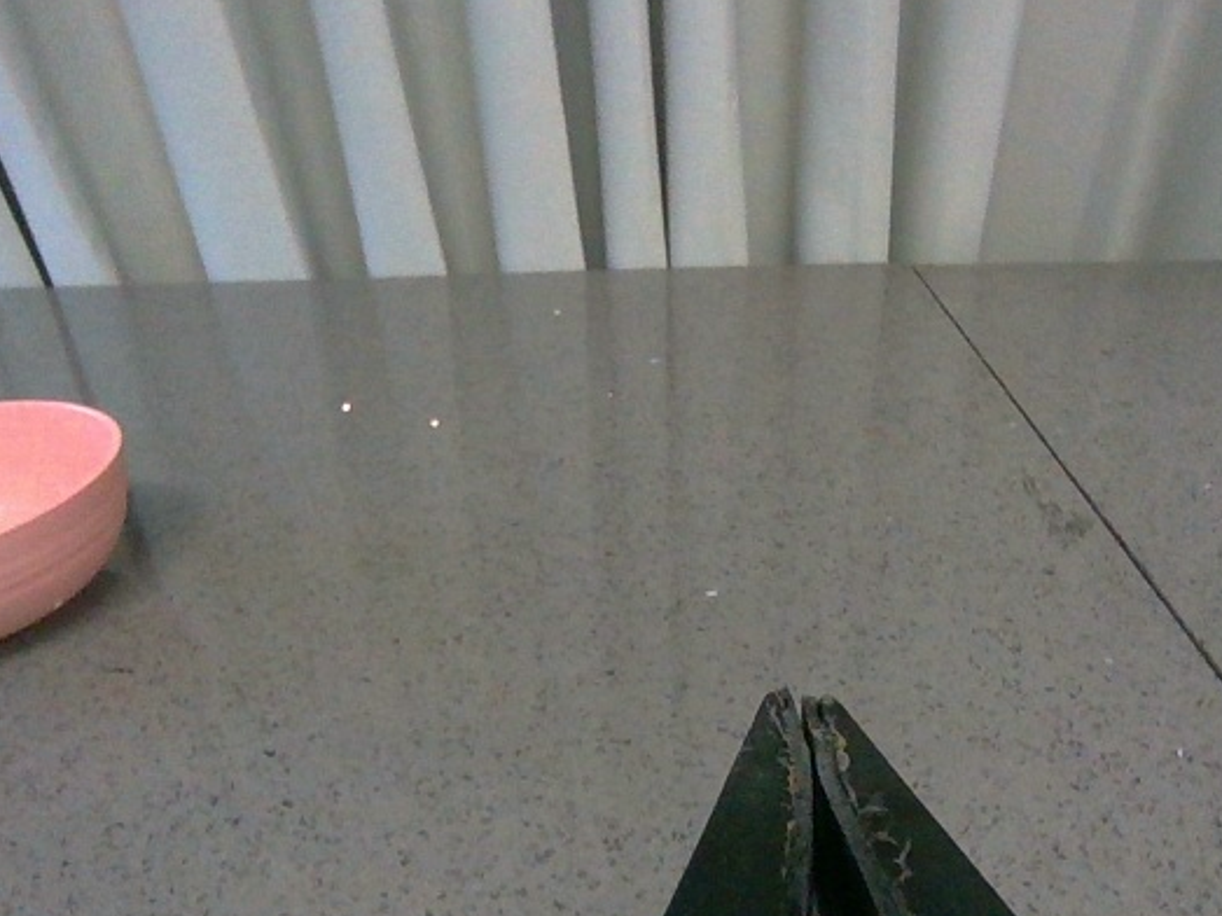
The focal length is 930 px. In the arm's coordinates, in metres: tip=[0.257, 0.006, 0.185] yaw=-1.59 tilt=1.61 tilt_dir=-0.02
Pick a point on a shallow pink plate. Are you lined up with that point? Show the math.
Shallow pink plate: pixel (31, 470)
Where the gripper would land if it went straight down: below the picture
Gap right in the picture ≈ -0.286 m
Gap up in the picture ≈ 0.266 m
Picture right, in the arm's axes = (cos(yaw), sin(yaw)) = (cos(-1.59), sin(-1.59)) = (-0.019, -1.000)
Picture up, in the arm's axes = (-sin(yaw), cos(yaw)) = (1.000, -0.019)
Move = gap right × picture right + gap up × picture up = -0.286 × (-0.019, -1.000) + 0.266 × (1.000, -0.019) = (0.271, 0.281) m
New position = tip + move = (0.257, 0.006) + (0.271, 0.281) = (0.528, 0.287) m
Length of the move = √(0.271² + 0.281²) = 0.390 m
Lined up (within 0.02 m)? 0.390 ≥ 0.02, so no
